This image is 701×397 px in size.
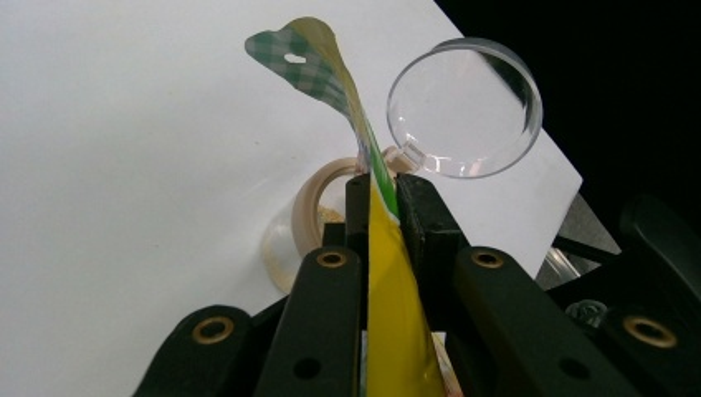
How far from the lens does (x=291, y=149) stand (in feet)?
1.01

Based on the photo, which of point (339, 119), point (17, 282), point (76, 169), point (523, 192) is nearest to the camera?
point (17, 282)

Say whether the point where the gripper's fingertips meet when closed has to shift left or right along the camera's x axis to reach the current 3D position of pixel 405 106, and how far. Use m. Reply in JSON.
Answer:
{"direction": "right", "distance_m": 0.021}

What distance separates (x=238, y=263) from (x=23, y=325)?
0.394 ft

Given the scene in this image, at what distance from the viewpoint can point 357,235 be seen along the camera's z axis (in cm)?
8.7

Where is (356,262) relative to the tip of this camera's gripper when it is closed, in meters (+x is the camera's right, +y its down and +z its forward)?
(-0.009, 0.011, -0.036)

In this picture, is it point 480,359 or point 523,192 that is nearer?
point 480,359

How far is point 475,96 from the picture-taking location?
0.19 meters

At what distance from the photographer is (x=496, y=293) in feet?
0.22

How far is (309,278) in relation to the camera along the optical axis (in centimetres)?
7.0

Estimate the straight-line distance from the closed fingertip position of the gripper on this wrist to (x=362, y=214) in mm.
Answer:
19

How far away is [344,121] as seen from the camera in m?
0.34

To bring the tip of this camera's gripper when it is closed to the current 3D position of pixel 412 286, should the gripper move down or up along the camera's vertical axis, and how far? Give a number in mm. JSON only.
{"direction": "down", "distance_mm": 18}

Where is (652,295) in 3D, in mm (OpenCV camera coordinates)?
(362, 116, 427)

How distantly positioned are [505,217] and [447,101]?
0.805 feet

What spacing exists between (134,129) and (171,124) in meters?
0.02

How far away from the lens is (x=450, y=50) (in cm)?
16.8

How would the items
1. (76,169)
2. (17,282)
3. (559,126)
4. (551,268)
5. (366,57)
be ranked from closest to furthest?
(17,282), (76,169), (366,57), (559,126), (551,268)

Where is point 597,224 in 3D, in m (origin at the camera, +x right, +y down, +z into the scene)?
(1.067, 0.109, 1.540)

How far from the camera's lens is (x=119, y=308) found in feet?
0.72

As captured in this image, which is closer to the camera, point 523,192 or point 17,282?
point 17,282

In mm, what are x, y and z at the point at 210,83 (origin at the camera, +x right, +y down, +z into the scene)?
(-115, -95, 294)

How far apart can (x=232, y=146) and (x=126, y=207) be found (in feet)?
0.28

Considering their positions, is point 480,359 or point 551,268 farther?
point 551,268

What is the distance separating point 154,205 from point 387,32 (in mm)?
311

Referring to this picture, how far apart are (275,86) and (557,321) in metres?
0.30

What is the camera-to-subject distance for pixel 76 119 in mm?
242
